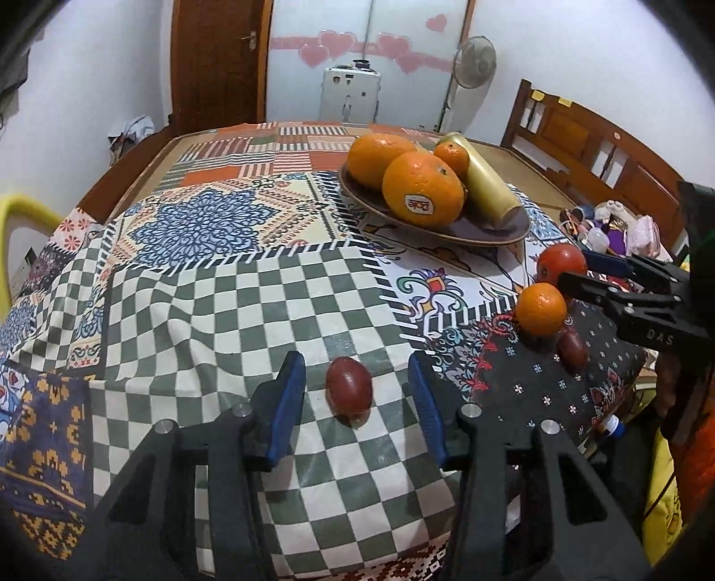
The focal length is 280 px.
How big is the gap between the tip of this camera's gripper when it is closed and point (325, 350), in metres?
0.02

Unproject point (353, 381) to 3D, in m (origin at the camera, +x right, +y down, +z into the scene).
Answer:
(-0.002, 0.040, 0.114)

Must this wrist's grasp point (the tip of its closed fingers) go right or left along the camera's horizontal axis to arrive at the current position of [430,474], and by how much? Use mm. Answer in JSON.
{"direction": "right", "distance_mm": 31}

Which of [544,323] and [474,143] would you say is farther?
[474,143]

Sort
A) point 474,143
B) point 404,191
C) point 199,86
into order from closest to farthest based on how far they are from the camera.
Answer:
point 404,191 < point 474,143 < point 199,86

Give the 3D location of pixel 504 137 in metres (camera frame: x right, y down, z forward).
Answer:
(0.950, -0.977, 1.405)

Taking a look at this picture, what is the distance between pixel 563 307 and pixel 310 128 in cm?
117.8

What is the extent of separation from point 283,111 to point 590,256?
6.956ft

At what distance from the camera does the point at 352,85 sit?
53.44 inches

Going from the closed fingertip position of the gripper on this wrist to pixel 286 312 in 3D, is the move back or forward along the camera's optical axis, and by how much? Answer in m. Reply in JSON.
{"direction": "forward", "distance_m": 0.023}

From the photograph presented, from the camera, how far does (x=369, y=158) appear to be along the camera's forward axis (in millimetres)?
211

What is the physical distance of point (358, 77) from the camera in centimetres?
131.6

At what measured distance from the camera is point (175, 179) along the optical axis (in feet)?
2.09

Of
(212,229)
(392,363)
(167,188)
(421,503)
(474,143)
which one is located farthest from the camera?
(474,143)

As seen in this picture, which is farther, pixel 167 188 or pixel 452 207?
pixel 167 188

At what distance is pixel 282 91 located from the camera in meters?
1.57

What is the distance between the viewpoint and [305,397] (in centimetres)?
11.9

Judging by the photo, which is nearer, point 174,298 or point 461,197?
point 174,298

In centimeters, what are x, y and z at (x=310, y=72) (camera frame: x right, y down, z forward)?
(-34.3, -155.2, 150.7)

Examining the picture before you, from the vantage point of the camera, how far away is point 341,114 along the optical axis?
1.50m

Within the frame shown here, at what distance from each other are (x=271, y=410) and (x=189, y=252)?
0.518 feet

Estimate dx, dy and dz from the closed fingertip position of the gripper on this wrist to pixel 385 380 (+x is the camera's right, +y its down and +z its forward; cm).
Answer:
(1.4, 1.1, 0.0)

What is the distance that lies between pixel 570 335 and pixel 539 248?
0.451ft

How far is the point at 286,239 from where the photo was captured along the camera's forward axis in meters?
0.20

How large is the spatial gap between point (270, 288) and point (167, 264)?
0.09 meters

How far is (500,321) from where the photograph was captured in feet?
0.54

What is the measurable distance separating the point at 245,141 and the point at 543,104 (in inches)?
62.00
